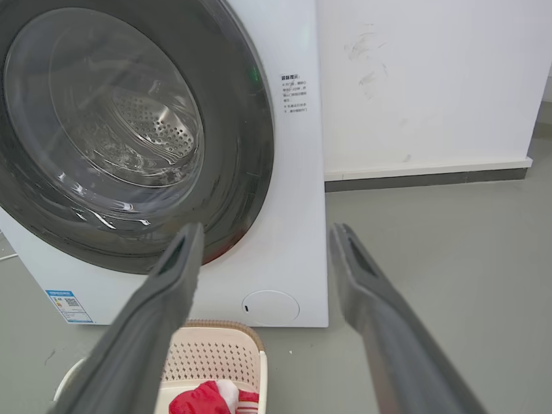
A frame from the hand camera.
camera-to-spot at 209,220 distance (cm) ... 48.0
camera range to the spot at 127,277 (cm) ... 62.2
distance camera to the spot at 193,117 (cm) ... 49.7
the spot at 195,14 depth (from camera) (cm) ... 33.0
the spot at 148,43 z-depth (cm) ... 41.9
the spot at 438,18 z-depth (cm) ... 86.6
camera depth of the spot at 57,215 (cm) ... 52.0
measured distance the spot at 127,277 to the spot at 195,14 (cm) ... 49.3
